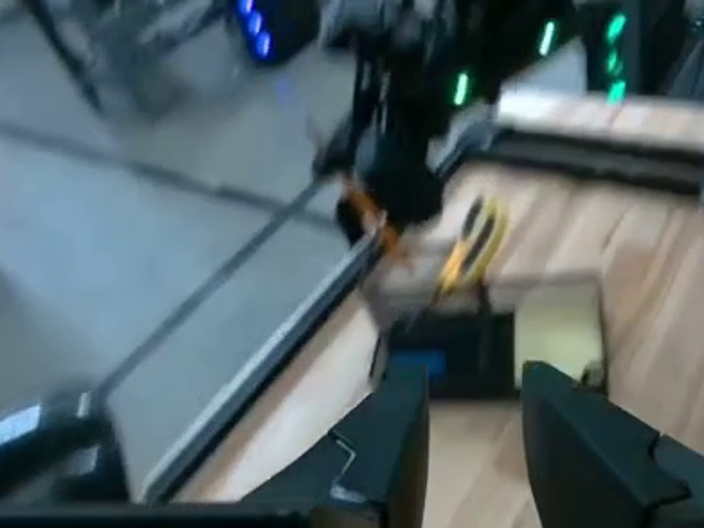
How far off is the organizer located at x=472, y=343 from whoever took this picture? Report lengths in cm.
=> approximately 51.4 cm
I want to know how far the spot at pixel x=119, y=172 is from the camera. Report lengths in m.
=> approximately 3.137 m
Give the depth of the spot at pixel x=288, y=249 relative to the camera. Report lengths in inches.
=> approximately 87.0 in
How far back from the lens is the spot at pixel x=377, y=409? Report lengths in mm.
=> approximately 82 mm
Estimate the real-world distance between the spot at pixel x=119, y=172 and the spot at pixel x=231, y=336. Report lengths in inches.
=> approximately 62.5 in
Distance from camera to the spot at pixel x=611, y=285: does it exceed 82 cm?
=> nope
